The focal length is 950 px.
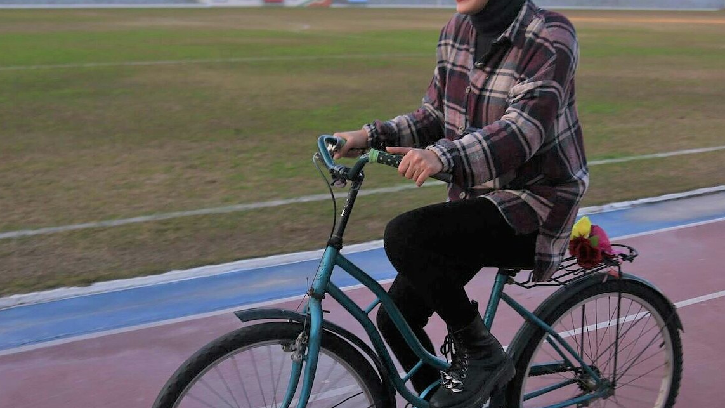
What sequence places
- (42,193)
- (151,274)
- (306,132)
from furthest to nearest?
(306,132)
(42,193)
(151,274)

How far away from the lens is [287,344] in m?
2.86

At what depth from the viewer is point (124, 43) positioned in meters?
24.6

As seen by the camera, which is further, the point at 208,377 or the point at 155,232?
the point at 155,232

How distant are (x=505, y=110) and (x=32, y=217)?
5.24 m

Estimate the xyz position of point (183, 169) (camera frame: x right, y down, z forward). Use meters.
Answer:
(-1.73, -0.33, 9.23)

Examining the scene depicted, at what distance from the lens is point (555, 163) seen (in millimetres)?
3061

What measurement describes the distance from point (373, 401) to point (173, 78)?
1454 centimetres

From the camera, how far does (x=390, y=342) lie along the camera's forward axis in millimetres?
3183

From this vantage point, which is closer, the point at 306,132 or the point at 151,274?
the point at 151,274

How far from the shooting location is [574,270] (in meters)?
3.37

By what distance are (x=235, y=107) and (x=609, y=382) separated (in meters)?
10.4

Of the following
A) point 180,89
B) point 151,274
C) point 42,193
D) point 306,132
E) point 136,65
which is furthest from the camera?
point 136,65

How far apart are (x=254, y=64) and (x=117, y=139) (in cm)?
924

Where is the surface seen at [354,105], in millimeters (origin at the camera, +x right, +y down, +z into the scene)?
(-111, -1445, 13882)

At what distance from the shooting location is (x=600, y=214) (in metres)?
7.52

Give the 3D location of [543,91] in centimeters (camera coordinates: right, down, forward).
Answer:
(56, -35, 292)

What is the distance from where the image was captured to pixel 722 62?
22.5 meters

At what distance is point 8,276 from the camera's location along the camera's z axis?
5907mm

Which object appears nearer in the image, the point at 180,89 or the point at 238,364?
the point at 238,364

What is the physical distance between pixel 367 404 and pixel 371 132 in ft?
2.95

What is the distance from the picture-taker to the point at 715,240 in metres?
6.76

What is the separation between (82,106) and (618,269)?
11.0 m
